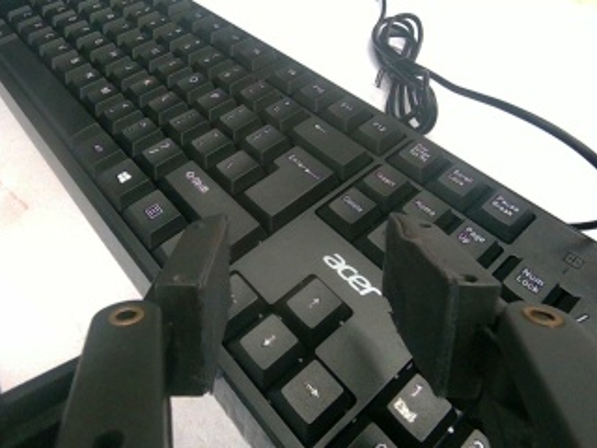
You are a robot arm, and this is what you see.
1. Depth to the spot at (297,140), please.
17.8 centimeters
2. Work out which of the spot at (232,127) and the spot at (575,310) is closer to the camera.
the spot at (575,310)
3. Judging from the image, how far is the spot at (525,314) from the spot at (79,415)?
6.7 centimeters
